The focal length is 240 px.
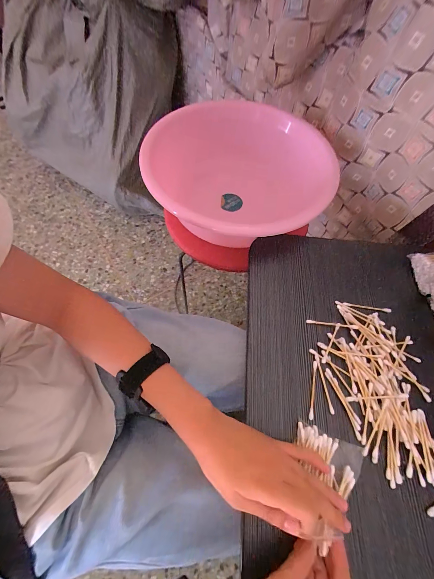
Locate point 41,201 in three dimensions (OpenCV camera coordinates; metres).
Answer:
(-0.744, -0.374, 1.033)

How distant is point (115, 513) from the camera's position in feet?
0.924

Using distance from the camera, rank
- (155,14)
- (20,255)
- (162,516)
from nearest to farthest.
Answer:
(20,255)
(162,516)
(155,14)

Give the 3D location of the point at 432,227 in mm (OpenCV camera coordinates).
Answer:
(420, -120, 474)

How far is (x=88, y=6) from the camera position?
24.05 inches

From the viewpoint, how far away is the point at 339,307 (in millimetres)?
348

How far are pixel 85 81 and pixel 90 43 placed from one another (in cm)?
9.2

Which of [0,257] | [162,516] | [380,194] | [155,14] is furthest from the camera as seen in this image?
[155,14]

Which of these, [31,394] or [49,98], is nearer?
[31,394]

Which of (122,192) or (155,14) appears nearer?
(155,14)

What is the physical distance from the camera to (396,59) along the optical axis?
1.199ft

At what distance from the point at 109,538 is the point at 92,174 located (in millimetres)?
1013

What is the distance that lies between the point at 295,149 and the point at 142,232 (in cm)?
69.1

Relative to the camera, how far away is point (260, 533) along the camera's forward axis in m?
0.250

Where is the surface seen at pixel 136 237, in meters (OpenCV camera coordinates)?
(-0.325, -0.211, 0.987)

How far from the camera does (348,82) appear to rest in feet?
1.563

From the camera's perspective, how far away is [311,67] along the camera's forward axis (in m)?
0.520

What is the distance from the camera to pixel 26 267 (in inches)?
10.08

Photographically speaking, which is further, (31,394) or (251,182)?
(251,182)

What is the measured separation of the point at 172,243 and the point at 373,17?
775 millimetres

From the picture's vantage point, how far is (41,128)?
0.872 m

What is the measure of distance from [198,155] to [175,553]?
2.166ft

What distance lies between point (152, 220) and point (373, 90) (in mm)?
817
